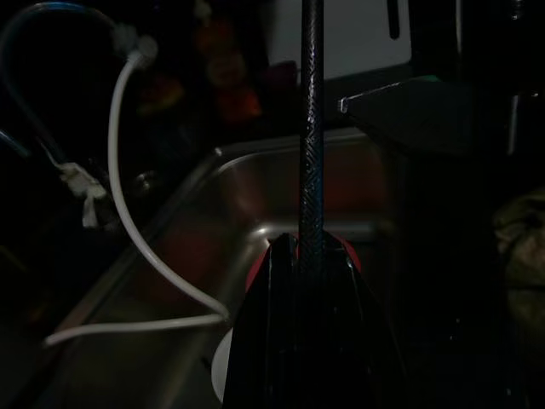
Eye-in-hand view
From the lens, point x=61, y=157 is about 47 centimeters away.
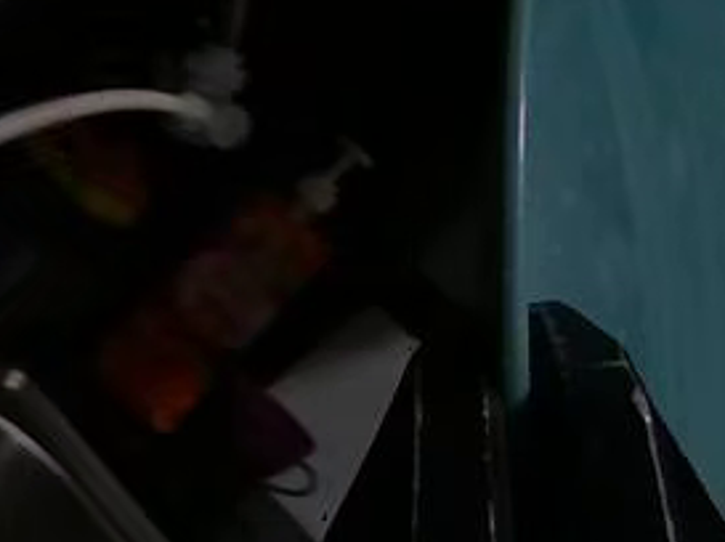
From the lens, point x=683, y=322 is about 21 centimeters away.
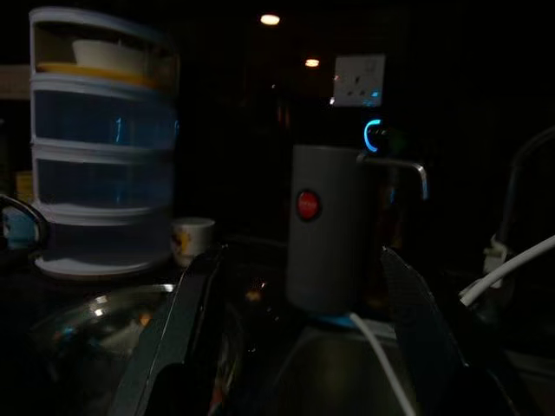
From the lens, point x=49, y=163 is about 55 centimeters away.
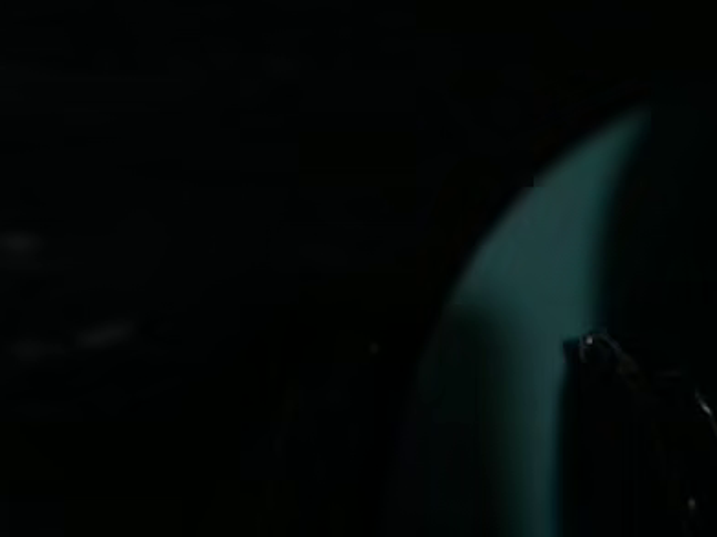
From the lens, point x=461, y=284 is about 11 centimeters away.
